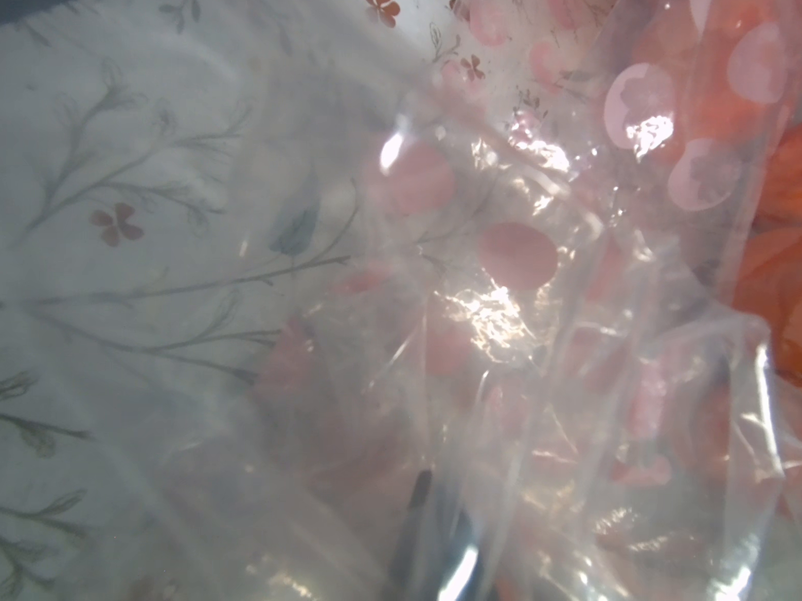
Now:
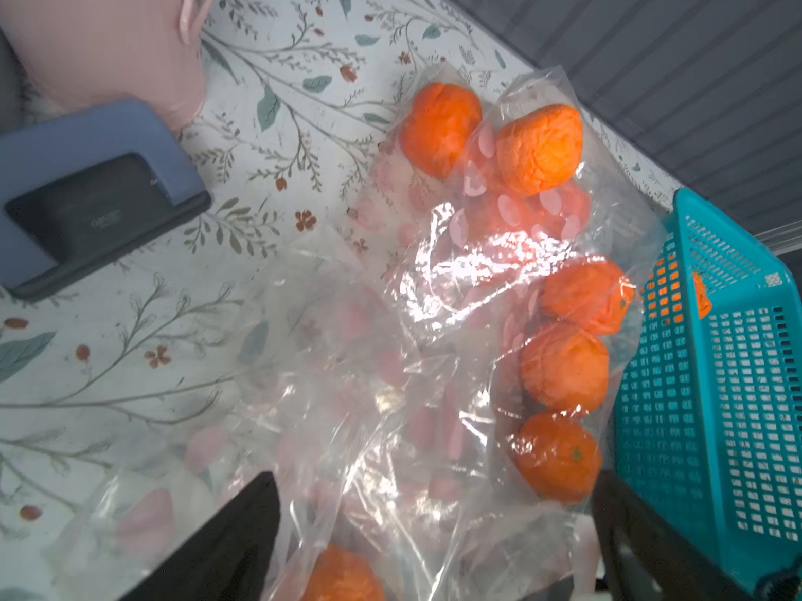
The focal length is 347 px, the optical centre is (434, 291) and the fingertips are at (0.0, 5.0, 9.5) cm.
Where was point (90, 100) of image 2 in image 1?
out of view
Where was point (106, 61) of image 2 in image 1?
out of view
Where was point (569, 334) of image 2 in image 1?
out of view
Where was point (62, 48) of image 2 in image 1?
out of view
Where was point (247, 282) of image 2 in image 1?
[279, 107]
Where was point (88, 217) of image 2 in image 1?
out of view
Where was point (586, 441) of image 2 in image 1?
out of view
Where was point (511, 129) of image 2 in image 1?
out of view
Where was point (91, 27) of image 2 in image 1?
out of view
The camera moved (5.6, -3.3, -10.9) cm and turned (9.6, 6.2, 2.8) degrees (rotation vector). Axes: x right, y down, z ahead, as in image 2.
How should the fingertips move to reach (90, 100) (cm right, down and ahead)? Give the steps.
In image 1: out of view, so can't triangulate
Depth ≈ 19.7 cm
Right of the camera ≈ -19.6 cm
Down from the camera ≈ -10.2 cm
From the fingertips = (right, down, depth) - fingertips = (-19.6, -10.2, 19.7) - (0.0, 5.0, 9.5) = (-19.6, -15.2, 10.2) cm
Between the fingers? no
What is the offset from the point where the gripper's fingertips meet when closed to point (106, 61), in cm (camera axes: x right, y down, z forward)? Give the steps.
In image 1: out of view, so can't triangulate
Depth ≈ 17.7 cm
Right of the camera ≈ -16.8 cm
Down from the camera ≈ -11.0 cm
From the fingertips = (right, down, depth) - fingertips = (-16.8, -11.0, 17.7) - (0.0, 5.0, 9.5) = (-16.8, -16.0, 8.2) cm
Between the fingers? no
